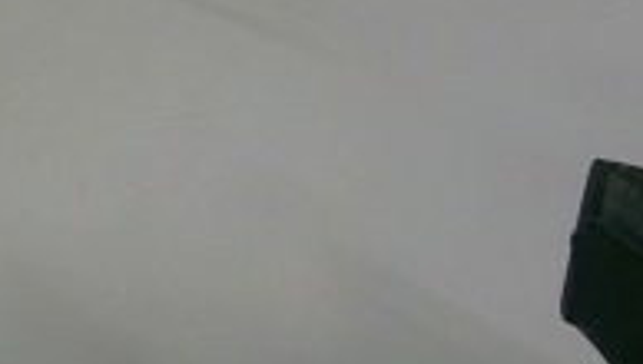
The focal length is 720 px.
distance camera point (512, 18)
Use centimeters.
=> 26.6
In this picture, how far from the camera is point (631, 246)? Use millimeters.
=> 89
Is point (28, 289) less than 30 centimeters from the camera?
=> Yes.
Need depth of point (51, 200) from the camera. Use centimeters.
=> 18.6
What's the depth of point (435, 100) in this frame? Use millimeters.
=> 232
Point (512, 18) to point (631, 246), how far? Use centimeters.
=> 19.1
